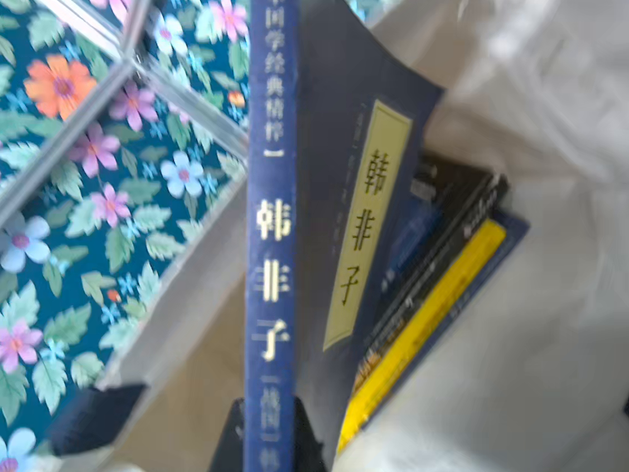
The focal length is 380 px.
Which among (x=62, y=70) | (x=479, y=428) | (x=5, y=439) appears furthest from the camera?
(x=62, y=70)

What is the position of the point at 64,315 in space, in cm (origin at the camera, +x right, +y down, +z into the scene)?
(-40.7, 12.1, 56.5)

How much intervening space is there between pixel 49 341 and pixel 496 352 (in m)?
0.612

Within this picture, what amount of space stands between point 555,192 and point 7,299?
0.684 m

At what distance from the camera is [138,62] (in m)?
0.651

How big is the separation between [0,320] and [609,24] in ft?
2.347

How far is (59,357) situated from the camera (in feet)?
1.819

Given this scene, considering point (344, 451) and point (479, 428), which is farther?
point (344, 451)

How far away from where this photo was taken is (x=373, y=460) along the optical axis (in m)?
0.263

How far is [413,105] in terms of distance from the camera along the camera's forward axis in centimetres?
14.6

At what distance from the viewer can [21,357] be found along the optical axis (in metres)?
0.523

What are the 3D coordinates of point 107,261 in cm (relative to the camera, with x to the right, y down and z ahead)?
(-36.5, 4.1, 61.6)

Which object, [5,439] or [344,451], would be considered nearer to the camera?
[344,451]

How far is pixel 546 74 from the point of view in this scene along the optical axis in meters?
0.187

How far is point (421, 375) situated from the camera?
274mm

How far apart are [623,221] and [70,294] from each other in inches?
26.35

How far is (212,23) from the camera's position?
573mm

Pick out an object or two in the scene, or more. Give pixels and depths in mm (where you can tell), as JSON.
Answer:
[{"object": "dark blue book", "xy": [271, 170]}, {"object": "yellow book", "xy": [427, 321], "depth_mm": 276}]
